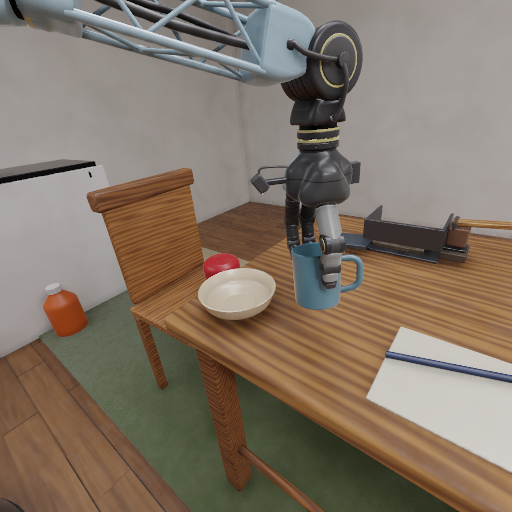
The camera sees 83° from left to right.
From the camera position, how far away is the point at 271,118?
3.31 metres

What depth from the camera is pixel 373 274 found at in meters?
0.74

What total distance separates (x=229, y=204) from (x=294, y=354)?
131.62 inches

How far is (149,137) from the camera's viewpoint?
105.74 inches

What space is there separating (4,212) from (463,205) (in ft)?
10.77

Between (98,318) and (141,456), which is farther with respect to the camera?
(98,318)

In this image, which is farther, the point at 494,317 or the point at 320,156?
the point at 494,317

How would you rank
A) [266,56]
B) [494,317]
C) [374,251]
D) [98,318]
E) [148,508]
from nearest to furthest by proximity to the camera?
[266,56], [494,317], [374,251], [148,508], [98,318]

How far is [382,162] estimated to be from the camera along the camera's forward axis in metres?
2.76

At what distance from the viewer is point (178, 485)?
0.97m

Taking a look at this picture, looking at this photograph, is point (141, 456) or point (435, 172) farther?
point (435, 172)

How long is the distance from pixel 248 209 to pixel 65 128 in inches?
81.66

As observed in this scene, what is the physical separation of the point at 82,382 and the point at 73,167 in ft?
3.96

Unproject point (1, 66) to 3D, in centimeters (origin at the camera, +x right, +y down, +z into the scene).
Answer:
(-162.0, -120.6, 182.1)

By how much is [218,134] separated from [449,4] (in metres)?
2.26

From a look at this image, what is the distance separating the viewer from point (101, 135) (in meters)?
2.36

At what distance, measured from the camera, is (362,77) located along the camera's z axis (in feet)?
8.46

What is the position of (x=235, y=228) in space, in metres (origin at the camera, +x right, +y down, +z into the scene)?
(-0.224, -0.301, 3.129)

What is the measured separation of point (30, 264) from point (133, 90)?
1.73m

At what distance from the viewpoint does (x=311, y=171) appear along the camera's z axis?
39.6 centimetres

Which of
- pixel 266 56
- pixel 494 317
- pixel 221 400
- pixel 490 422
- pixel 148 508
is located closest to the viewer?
pixel 266 56

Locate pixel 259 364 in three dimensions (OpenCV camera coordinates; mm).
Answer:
(6, 193, 509)

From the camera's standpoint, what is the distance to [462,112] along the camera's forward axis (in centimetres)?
225.3
